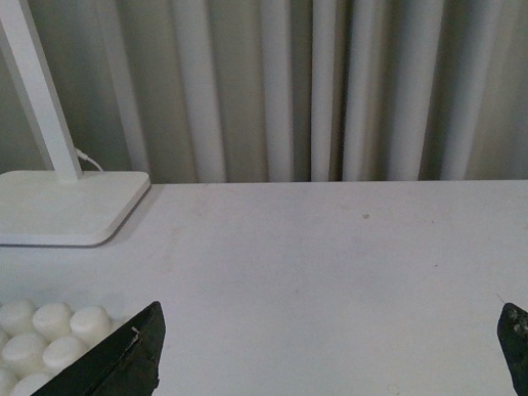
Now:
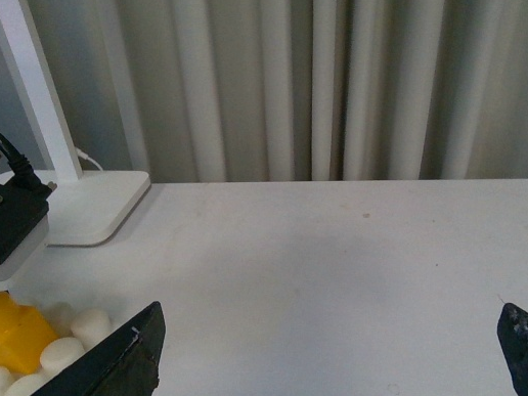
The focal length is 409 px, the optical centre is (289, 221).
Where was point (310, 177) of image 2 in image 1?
[309, 178]
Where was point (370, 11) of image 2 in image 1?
[370, 13]
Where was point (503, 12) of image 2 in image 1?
[502, 14]
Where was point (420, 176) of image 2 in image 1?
[419, 177]
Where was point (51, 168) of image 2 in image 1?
[51, 169]
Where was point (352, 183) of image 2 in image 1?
[351, 184]
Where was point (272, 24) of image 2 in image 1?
[272, 25]
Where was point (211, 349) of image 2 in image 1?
[210, 349]
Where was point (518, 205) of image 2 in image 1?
[517, 205]
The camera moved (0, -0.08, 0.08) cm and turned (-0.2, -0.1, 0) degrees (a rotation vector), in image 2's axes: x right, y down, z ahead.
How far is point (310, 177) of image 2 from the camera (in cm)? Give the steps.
Same point in image 1: (309, 178)
Lens distortion: small
With the camera's turn undone = (309, 178) rotated by (0.2, 0.1, 0) degrees = (310, 177)
Disparity in x = 310 - 310 = 0 px, too small to triangulate
Depth by eye ≈ 62.4 cm
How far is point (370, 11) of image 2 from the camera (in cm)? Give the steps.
Same point in image 1: (370, 13)
Lens distortion: small
With the camera's turn undone = (370, 13) rotated by (0.2, 0.1, 0) degrees = (371, 11)
Disparity in x = 371 - 370 = 1 px, too small to triangulate
Depth by eye ≈ 47.5 cm
